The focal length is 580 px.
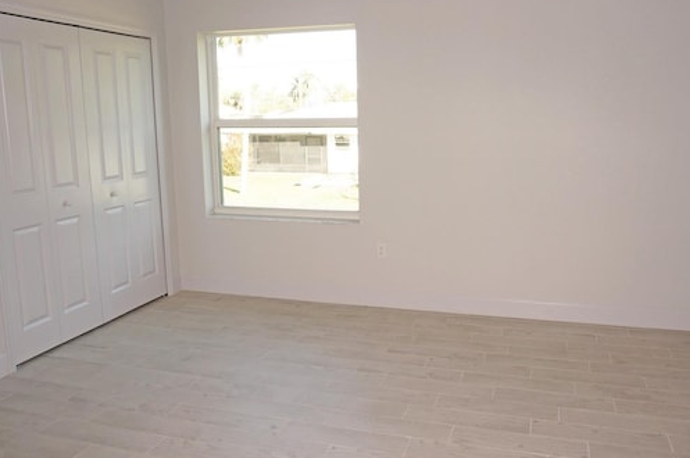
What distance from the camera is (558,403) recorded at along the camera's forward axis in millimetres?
2874

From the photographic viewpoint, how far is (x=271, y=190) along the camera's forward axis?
4.70m

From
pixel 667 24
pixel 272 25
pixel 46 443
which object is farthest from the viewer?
pixel 272 25

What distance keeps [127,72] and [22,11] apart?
0.88m

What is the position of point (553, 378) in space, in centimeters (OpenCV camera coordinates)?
(114, 82, 314)

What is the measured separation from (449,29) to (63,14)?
2.43 m

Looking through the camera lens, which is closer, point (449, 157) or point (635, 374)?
point (635, 374)

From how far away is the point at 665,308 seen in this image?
12.2ft

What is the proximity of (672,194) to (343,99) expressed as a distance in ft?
7.74

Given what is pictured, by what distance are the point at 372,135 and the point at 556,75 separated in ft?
4.32

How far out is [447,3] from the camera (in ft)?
12.6

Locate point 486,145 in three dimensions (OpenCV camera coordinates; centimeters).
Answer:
(98, -58, 392)

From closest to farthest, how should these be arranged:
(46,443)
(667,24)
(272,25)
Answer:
(46,443) → (667,24) → (272,25)

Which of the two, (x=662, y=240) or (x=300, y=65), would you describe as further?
(x=300, y=65)

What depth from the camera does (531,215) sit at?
3.91 metres

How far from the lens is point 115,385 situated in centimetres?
326

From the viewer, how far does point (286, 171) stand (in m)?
4.62

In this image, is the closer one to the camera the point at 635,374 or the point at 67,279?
the point at 635,374

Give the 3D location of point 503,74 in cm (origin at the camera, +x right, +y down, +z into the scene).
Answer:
(106, -104, 380)

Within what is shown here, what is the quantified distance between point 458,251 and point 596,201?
0.99 meters

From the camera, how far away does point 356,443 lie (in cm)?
261

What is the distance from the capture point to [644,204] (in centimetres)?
366

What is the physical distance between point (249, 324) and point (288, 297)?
0.58 metres
